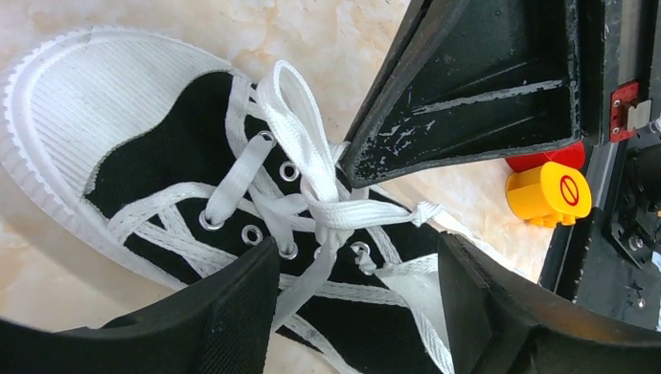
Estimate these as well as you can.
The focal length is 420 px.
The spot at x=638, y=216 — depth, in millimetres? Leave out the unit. 364
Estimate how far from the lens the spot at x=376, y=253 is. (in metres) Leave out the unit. 0.157
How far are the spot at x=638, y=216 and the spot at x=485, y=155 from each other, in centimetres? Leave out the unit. 32.7
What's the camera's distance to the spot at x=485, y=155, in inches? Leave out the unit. 5.5
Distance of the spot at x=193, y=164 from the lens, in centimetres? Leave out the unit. 15.7
